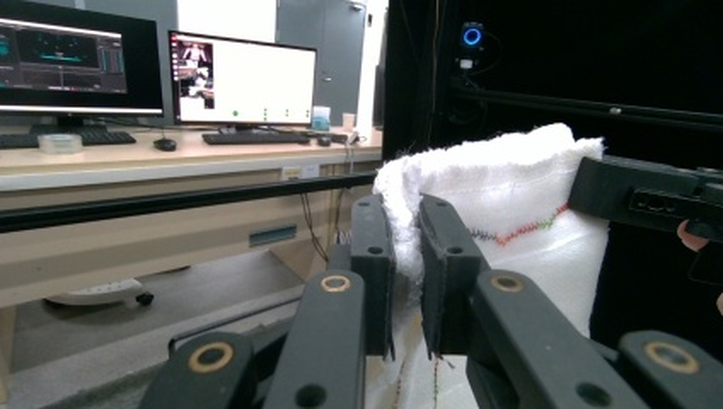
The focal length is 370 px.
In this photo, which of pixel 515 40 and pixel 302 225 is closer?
pixel 515 40

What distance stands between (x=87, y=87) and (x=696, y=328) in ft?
6.645

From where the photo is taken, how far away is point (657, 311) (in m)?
1.001

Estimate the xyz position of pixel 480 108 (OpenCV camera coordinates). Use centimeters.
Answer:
(43.2, -35.5, 135.6)

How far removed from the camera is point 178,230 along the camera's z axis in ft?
4.307

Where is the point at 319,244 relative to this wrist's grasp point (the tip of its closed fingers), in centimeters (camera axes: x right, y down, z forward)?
(-20.6, 17.6, 160.1)

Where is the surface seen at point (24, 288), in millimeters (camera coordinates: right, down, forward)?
(-999, 249, 1088)

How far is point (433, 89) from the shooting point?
1.335 meters

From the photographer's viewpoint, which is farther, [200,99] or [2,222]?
[200,99]

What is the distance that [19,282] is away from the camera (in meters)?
1.078

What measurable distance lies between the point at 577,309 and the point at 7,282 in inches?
56.77

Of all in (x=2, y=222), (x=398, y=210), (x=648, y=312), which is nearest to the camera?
(x=398, y=210)

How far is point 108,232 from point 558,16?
155.1 cm

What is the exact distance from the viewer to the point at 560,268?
0.163 m

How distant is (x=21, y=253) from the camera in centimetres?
106.0

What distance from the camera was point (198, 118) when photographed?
60.80 inches

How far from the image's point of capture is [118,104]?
4.578 feet

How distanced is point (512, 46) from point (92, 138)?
1452 millimetres

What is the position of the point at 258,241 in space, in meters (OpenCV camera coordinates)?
(-0.427, 0.149, 1.522)

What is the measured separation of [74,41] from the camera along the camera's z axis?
49.79 inches

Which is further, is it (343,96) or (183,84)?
(343,96)

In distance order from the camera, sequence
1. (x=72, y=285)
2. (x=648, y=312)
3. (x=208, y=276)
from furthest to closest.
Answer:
(x=208, y=276) > (x=72, y=285) > (x=648, y=312)

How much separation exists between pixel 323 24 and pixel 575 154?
4288 millimetres

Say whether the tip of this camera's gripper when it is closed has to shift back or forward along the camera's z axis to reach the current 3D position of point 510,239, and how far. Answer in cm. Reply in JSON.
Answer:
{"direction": "forward", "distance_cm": 4.1}

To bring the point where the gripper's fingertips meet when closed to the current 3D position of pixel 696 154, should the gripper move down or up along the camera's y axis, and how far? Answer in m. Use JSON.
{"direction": "up", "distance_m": 0.132}

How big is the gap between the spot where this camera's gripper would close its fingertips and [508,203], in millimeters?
60

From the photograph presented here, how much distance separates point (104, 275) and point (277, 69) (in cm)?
105.3
